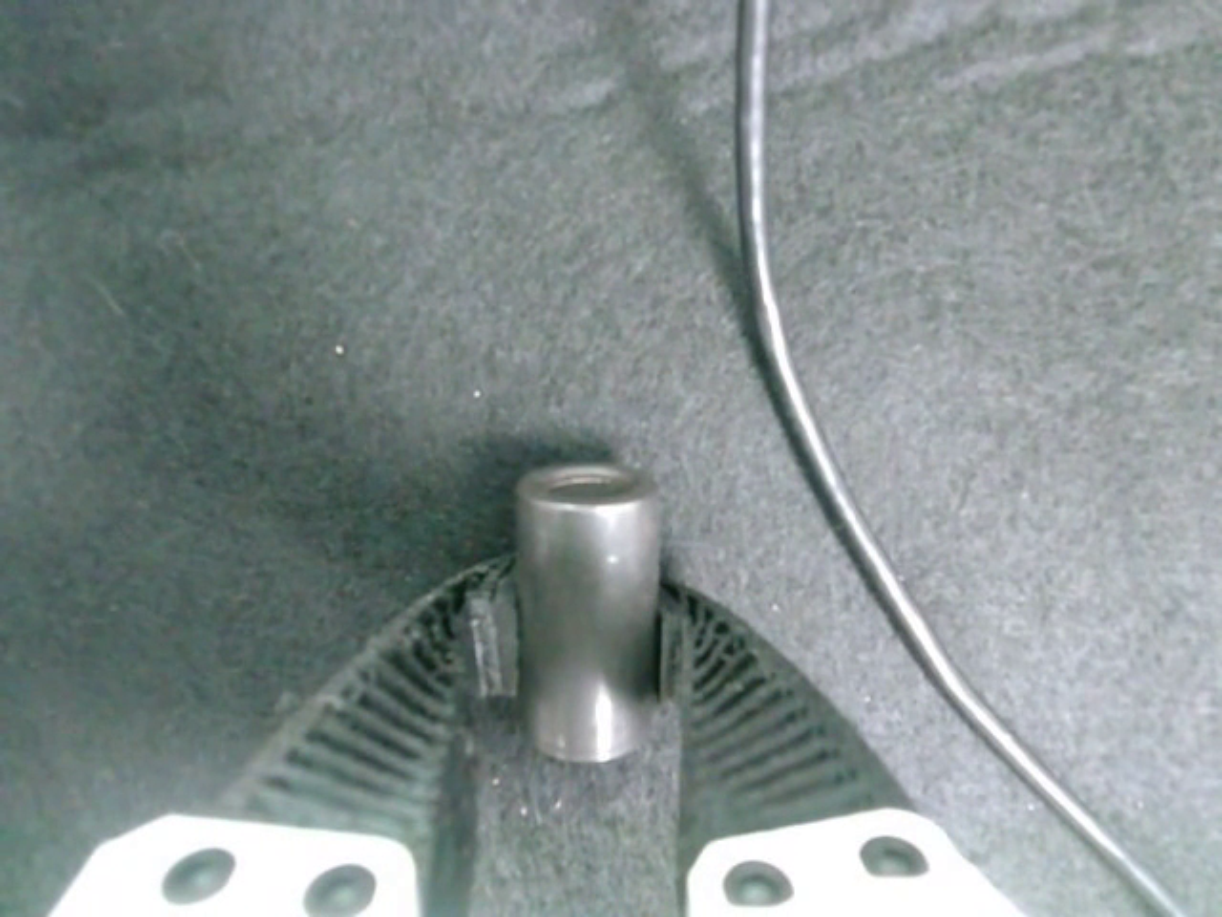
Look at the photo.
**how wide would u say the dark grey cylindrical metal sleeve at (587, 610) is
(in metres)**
About 0.018 m, judging by the image.

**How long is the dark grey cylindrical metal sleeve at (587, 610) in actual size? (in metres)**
0.039 m end to end.

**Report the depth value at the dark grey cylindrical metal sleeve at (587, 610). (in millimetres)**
That's 109 mm.

